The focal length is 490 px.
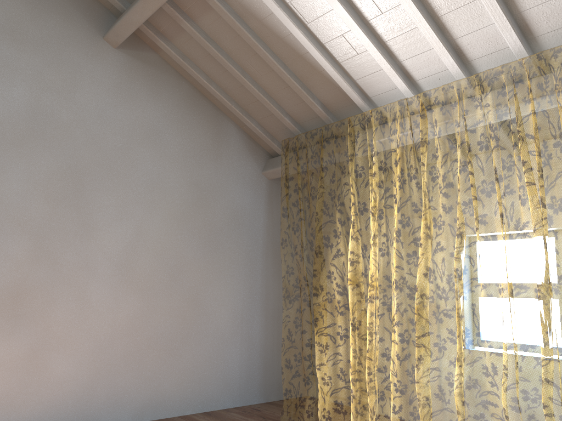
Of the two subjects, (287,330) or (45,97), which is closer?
(45,97)

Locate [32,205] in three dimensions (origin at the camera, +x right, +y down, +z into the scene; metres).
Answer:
(-1.90, -0.04, 3.72)

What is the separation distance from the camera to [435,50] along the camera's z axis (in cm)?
331

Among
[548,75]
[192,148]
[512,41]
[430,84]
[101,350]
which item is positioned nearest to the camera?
[512,41]

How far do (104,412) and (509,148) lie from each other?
10311mm

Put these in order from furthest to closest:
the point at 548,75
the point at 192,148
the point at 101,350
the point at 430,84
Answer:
the point at 548,75, the point at 192,148, the point at 101,350, the point at 430,84

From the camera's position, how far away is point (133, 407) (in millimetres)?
4043

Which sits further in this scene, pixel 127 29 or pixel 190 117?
pixel 190 117

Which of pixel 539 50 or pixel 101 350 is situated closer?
pixel 539 50

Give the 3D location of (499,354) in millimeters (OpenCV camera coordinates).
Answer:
(4769, 3153, 10613)

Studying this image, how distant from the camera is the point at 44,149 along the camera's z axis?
3822 millimetres

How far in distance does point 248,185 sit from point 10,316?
248 cm

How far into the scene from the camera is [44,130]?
384 cm

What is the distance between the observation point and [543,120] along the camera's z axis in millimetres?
10495

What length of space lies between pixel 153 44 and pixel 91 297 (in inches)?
91.8

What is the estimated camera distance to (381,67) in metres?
3.62

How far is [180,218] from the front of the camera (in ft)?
14.9

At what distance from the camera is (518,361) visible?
1029 centimetres

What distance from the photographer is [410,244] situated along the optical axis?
42.3 ft

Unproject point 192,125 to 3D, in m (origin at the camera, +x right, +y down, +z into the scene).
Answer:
(-0.86, -0.83, 4.73)

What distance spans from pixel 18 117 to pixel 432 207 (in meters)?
10.6

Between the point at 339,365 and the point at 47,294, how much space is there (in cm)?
1111

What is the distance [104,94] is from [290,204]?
11181 millimetres
